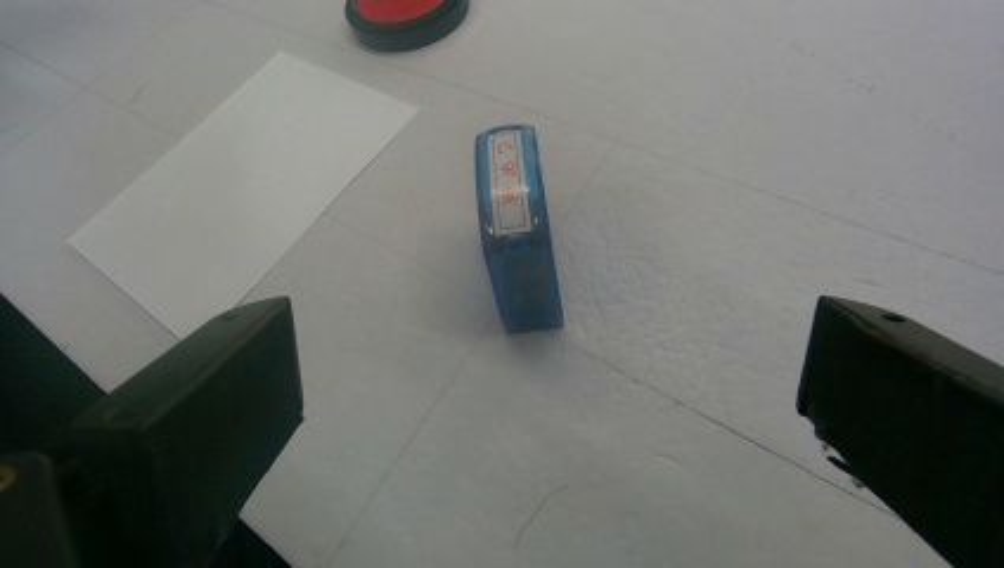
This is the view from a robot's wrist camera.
**Question:** What is the longest dimension of the blue self-inking stamp?
a. 32.6 centimetres
b. 6.9 centimetres
c. 3.1 centimetres
d. 15.0 centimetres
**Answer:** b.

**Question:** is the blue self-inking stamp over 0.8 centimetres wide
a. Yes
b. No
**Answer:** a.

**Question:** What depth would a depth sensor at the camera report for the white paper sheet?
a. 23.6 centimetres
b. 7.6 centimetres
c. 13.4 centimetres
d. 4.3 centimetres
**Answer:** a.

**Question:** Distance of the blue self-inking stamp from the lens?
a. 2.6 centimetres
b. 14.0 centimetres
c. 4.5 centimetres
d. 8.0 centimetres
**Answer:** b.

